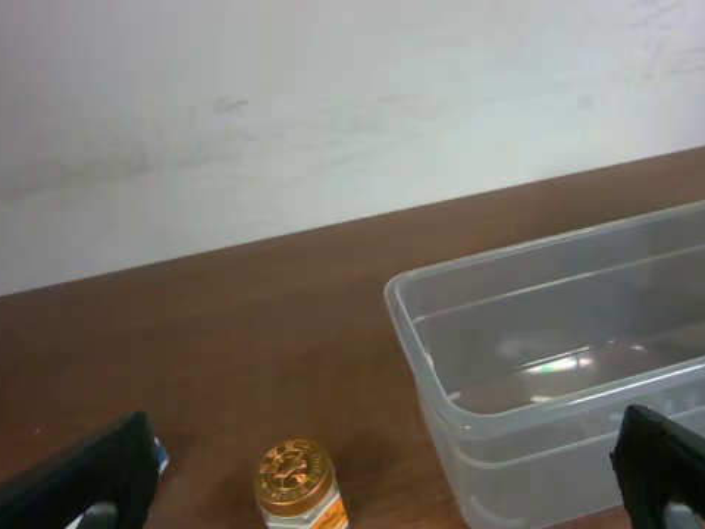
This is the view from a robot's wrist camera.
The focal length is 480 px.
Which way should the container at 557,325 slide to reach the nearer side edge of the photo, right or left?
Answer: right
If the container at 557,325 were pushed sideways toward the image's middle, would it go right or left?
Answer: left
